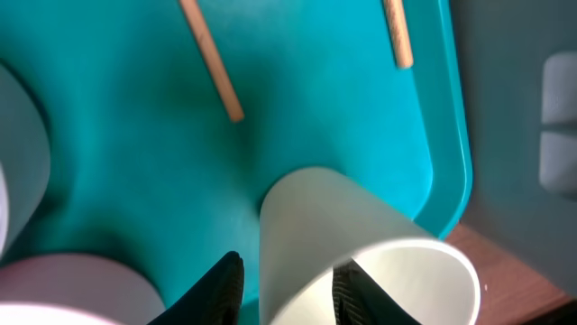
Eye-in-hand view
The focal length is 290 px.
### For a student exercise: find the displacement, in the gripper frame, from the fingertips to the teal tray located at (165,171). Use cm. Reply in plain English.
In the tool frame, the teal tray is offset from the fingertips by 6.2 centimetres to the left, 0.3 centimetres up and 6.1 centimetres forward.

### What do the fingertips have to move, sideways, up/down and forward/back, to reach the chopstick located at (229,99)? Use cm. Reply in plain English.
In the end effector's own frame, reaching the chopstick located at (229,99) takes a move of 2.7 centimetres to the left, 3.8 centimetres up and 6.7 centimetres forward.

